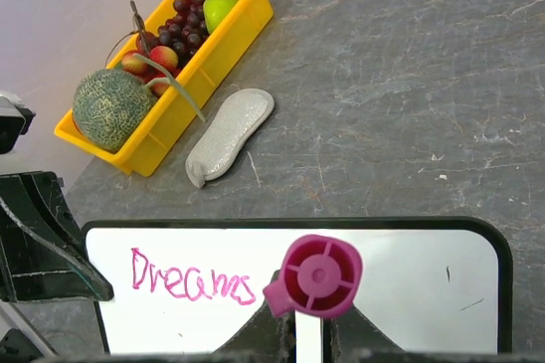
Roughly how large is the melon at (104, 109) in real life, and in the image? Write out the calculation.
Actual size ≈ 10.6 cm
Edges: (84, 135), (132, 75)
Apparent size = √((132 − 84)² + (135 − 75)²) = 77 px
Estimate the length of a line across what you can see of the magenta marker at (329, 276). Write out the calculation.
Actual size ≈ 1.7 cm
Edges: (279, 275), (360, 278)
Apparent size = √((360 − 279)² + (278 − 275)²) = 81 px
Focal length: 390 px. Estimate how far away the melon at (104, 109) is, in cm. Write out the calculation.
Distance = focal length × actual size / apparent size = 390 × 10.6 / 77 = 53.7 cm
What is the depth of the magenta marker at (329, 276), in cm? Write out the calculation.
Distance = focal length × actual size / apparent size = 390 × 1.7 / 81 = 8.2 cm
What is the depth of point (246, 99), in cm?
53.1
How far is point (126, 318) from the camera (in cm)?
29.4
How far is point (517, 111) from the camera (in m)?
0.363
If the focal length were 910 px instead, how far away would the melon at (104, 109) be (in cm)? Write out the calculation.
Distance = focal length × actual size / apparent size = 910 × 10.6 / 77 = 125.3 cm
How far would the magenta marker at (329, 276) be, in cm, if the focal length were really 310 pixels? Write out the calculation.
Distance = focal length × actual size / apparent size = 310 × 1.7 / 81 = 6.5 cm
